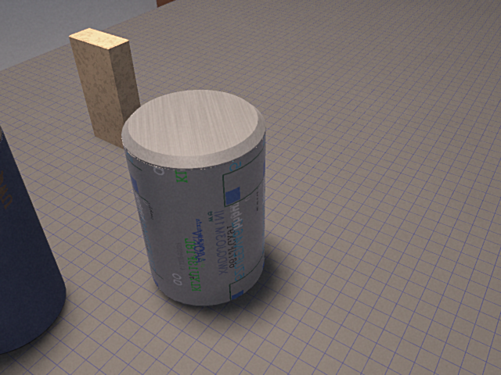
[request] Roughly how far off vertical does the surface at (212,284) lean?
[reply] 0 deg
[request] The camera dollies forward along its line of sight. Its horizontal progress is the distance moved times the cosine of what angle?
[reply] 39 deg
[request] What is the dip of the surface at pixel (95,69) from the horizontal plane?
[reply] 90 deg
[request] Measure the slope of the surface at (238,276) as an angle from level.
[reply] 90 deg
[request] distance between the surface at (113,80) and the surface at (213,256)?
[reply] 0.190 meters
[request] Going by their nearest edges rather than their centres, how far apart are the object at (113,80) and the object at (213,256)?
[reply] 0.115 meters
